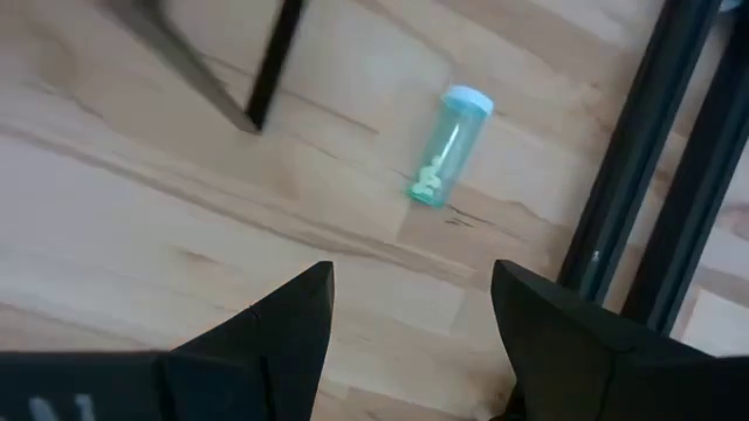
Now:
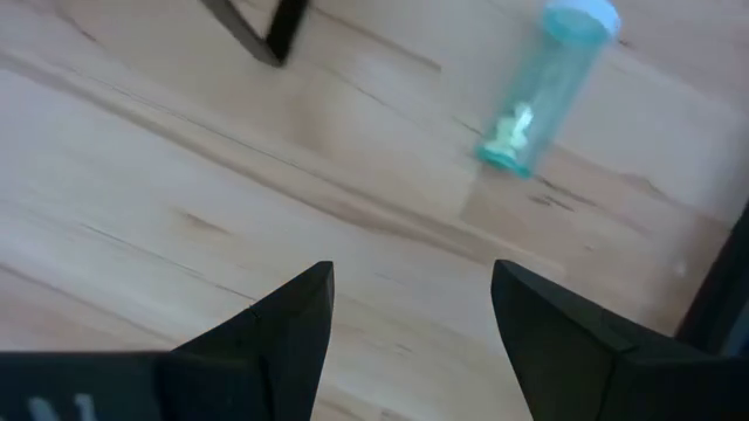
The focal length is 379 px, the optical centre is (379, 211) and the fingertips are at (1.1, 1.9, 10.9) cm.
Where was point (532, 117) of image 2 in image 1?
[442, 166]
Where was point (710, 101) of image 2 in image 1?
[557, 150]
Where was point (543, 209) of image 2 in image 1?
[454, 228]
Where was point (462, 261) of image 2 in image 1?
[400, 270]
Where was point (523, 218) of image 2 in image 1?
[441, 235]
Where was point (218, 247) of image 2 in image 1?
[212, 275]
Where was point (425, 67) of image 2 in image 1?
[367, 132]
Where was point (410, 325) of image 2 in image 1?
[366, 321]
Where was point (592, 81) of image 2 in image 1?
[481, 140]
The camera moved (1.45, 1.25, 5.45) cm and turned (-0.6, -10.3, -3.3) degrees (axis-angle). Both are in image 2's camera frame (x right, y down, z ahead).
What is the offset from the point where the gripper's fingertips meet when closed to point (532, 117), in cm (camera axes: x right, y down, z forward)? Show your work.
In image 1: (442, 166)
Lens distortion: small
With the camera's turn undone = (442, 166) rotated by (0.6, 10.3, 3.3) degrees = (518, 166)
Shift in y = 166 - 117 = 49 px
Pixels from centre = 166 - 211 = -45 px
Depth = (focal length * move down - pixels from centre * move ahead) / shift = (379 * 1.25 - (-45) * 5.45) / 49 = (473.75 - (-245.25)) / 49 = 719 / 49 = 14.7 cm
Right of the camera = (x - centre x) * depth / focal length = (532 - 379) * 14.7 / 379 = 5.9 cm
Down from the camera = (y - centre y) * depth / focal length = (117 - 211) * 14.7 / 379 = -3.6 cm
From the fingertips = (right, down, depth) - fingertips = (5.9, -3.6, 14.7) - (1.1, 1.9, 10.9) = (4.8, -5.5, 3.8) cm
Between the fingers? no
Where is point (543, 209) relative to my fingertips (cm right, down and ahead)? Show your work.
In image 1: (454, 228)
Lens distortion: small
With the camera's turn undone = (454, 228) rotated by (0.6, 10.3, 3.3) degrees = (527, 231)
Shift in y = 231 - 209 = 22 px
Pixels from centre = 231 - 211 = 20 px
Depth = (focal length * move down - pixels from centre * move ahead) / shift = (379 * 1.25 - 20 * 5.45) / 22 = (473.75 - 109) / 22 = 364.75 / 22 = 16.6 cm
Right of the camera = (x - centre x) * depth / focal length = (543 - 379) * 16.6 / 379 = 7.2 cm
Down from the camera = (y - centre y) * depth / focal length = (209 - 211) * 16.6 / 379 = -0.1 cm
From the fingertips = (right, down, depth) - fingertips = (7.2, -0.1, 16.6) - (1.1, 1.9, 10.9) = (6.1, -2.0, 5.7) cm
Between the fingers? no
